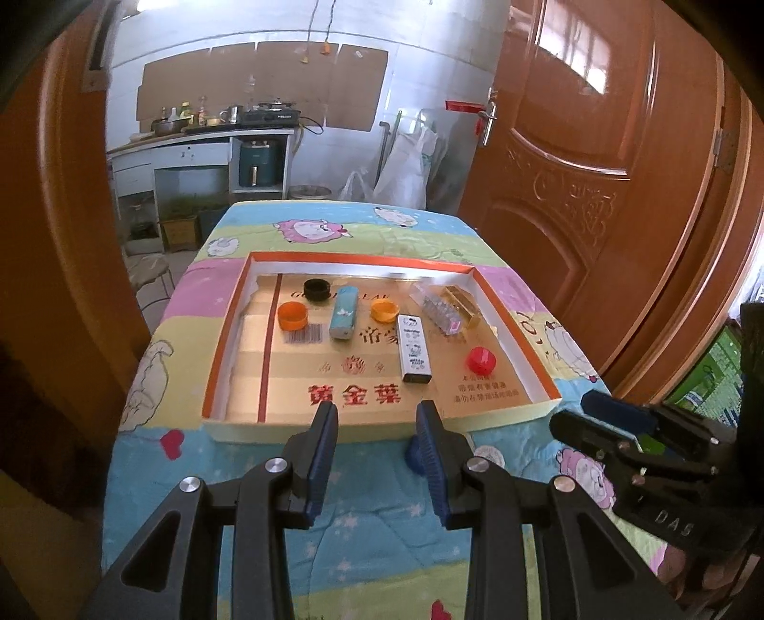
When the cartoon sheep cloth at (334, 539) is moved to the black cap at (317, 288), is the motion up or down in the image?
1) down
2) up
2
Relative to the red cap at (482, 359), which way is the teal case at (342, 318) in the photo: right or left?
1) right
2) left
2
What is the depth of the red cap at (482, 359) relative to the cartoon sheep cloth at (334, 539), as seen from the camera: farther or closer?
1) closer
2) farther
2
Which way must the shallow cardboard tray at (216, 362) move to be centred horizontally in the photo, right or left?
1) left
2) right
2
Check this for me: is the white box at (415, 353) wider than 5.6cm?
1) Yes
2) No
2
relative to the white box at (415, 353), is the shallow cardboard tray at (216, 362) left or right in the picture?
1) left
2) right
1
